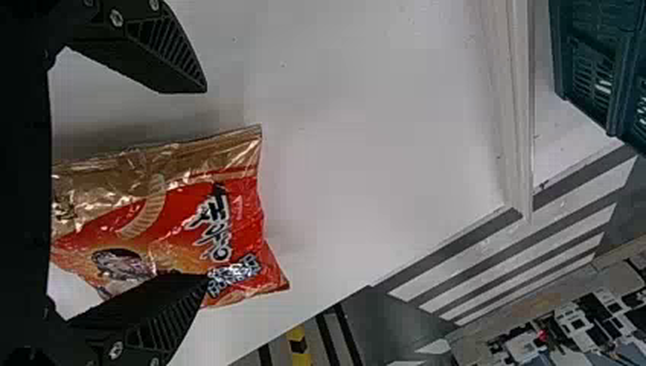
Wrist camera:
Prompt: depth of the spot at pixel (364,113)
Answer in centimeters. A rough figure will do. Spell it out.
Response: Twenty-seven centimetres

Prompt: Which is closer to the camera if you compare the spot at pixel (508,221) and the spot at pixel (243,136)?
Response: The spot at pixel (243,136)

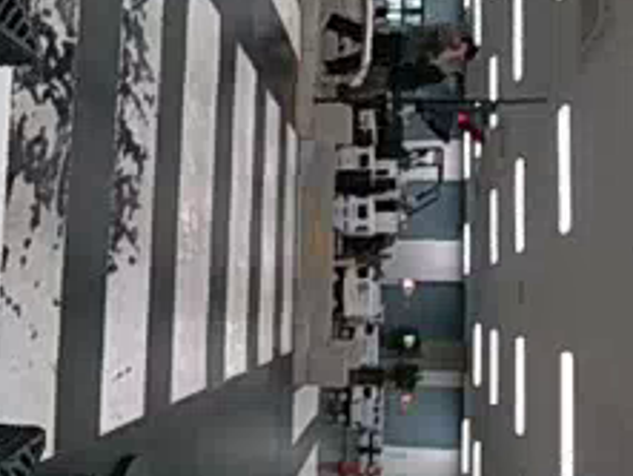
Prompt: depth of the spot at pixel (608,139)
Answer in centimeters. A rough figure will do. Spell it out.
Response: Five hundred eight centimetres

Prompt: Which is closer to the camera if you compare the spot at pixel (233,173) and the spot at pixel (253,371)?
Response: The spot at pixel (233,173)

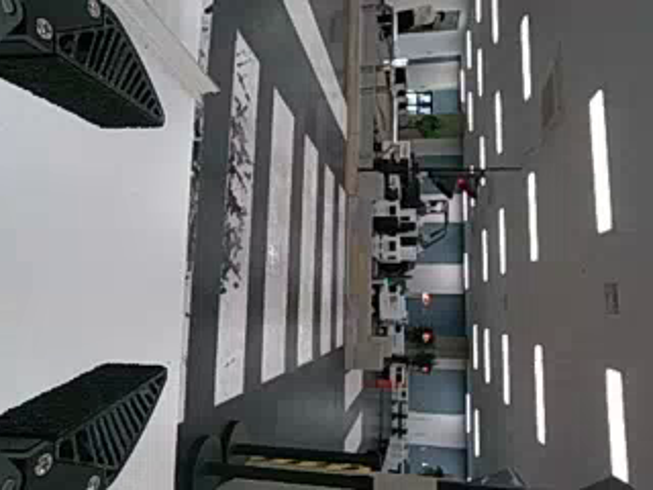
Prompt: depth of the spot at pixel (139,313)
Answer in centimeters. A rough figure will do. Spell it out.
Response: Fifty-nine centimetres

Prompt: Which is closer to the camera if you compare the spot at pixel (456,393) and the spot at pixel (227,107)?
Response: The spot at pixel (227,107)

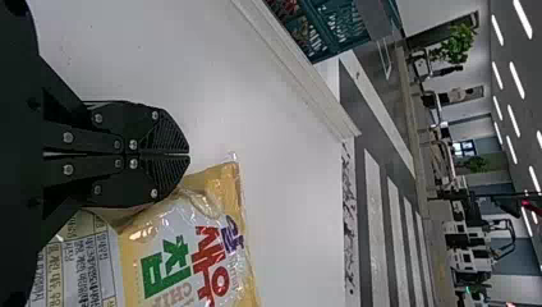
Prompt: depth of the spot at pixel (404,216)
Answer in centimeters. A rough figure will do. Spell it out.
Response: Four hundred thirty-nine centimetres

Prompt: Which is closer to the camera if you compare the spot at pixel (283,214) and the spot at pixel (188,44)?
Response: The spot at pixel (188,44)

